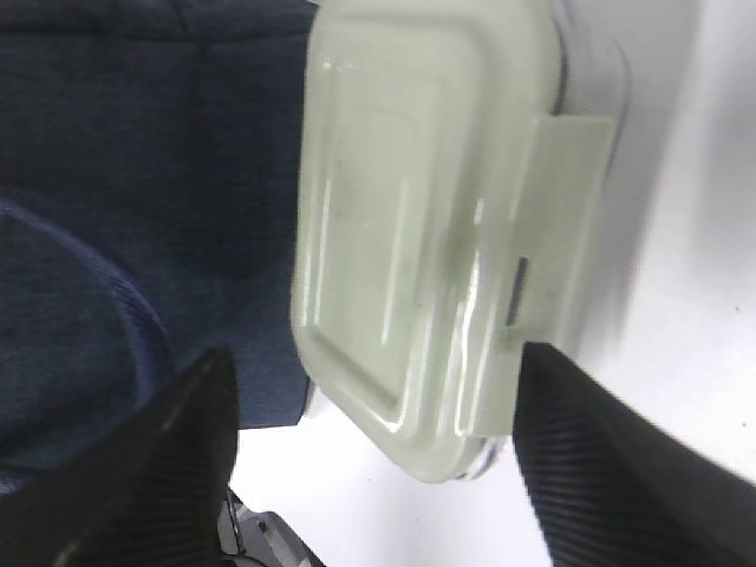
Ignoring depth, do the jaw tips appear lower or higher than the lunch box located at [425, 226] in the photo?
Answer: lower
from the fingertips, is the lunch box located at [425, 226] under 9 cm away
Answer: yes
